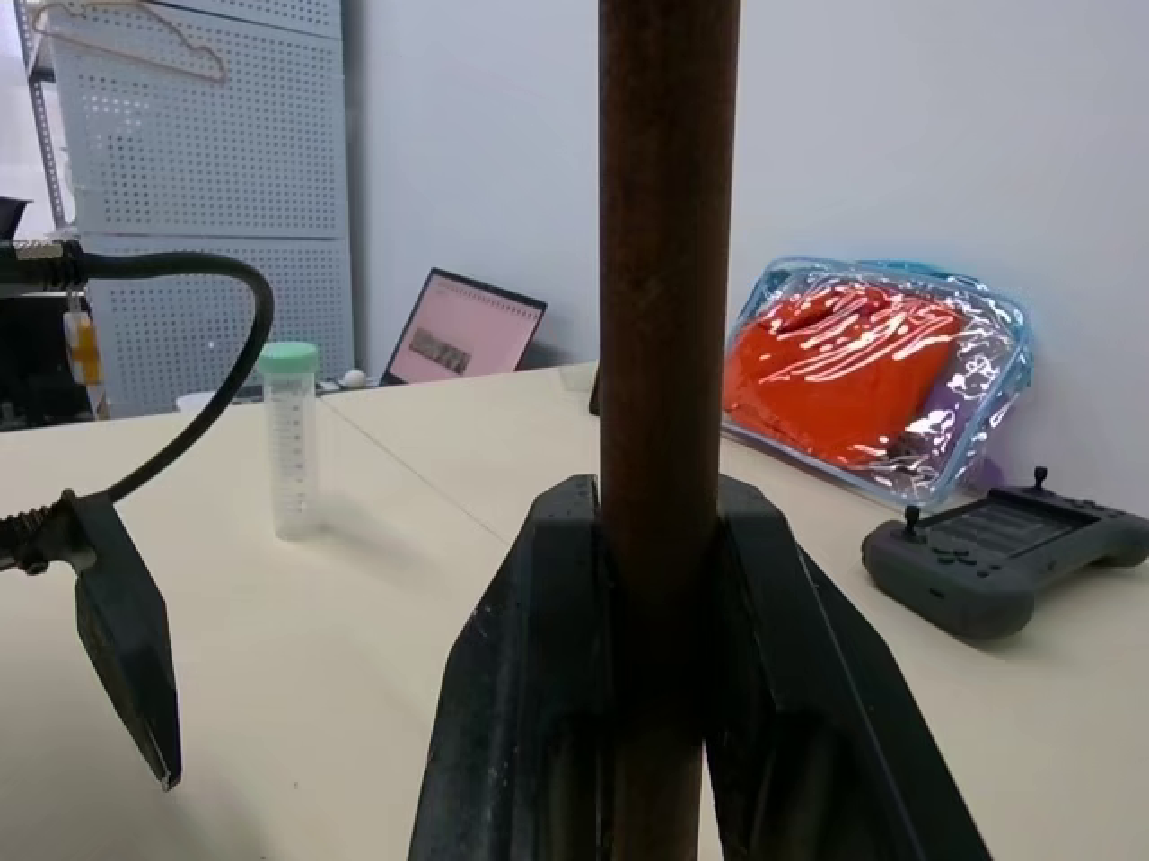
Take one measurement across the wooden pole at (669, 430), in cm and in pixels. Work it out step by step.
Physical size ≈ 1.2 cm
Edges: (600, 430), (719, 430)
Size in pixels = 719 - 600 = 119 px
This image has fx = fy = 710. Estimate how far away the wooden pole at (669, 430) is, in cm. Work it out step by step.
Distance = focal length * physical size / size in pixels = 710 * 1.2 / 119 = 7.2 cm
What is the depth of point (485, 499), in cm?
52.2
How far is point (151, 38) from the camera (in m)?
1.243
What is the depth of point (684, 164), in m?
0.063
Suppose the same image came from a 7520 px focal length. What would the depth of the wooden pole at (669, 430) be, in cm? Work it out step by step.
Distance = focal length * physical size / size in pixels = 7520 * 1.2 / 119 = 75.8 cm
